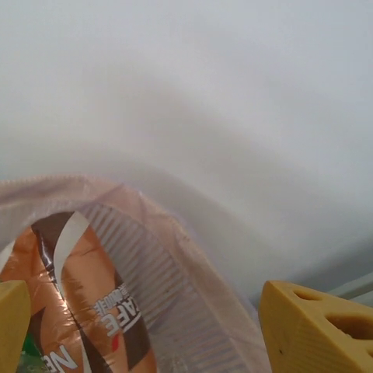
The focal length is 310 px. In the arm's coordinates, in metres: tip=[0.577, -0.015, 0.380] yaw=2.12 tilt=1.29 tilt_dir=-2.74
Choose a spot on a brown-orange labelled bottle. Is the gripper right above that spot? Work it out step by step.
Brown-orange labelled bottle: pixel (82, 304)
Going straight down, the gripper lands at: (63, 364)
Gap right in the picture ≈ 0.001 m
Gap up in the picture ≈ 0.025 m
Picture right, in the arm's axes = (cos(yaw), sin(yaw)) = (cos(2.12), sin(2.12)) = (-0.522, 0.853)
Picture up, in the arm's axes = (-sin(yaw), cos(yaw)) = (-0.853, -0.522)
Move = gap right · picture right + gap up · picture up = 0.001 · (-0.522, 0.853) + 0.025 · (-0.853, -0.522) = (-0.022, -0.012) m
New position = tip + move = (0.577, -0.015) + (-0.022, -0.012) = (0.555, -0.027) m
Length of the move = √((-0.022)² + (-0.012)²) = 0.025 m
Lined up (within 0.02 m)? 0.025 ≥ 0.02, so no
